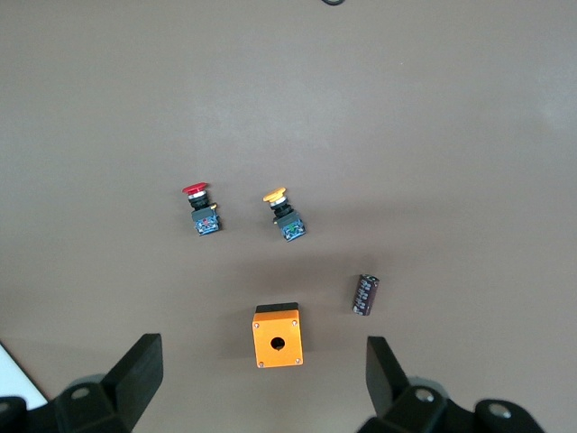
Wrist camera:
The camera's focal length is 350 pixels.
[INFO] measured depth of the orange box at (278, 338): 550 millimeters
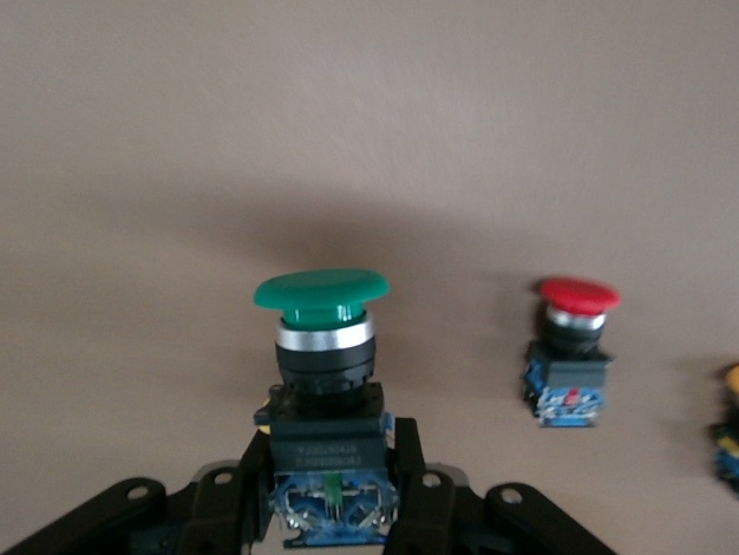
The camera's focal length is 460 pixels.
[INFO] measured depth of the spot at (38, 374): 272 millimeters
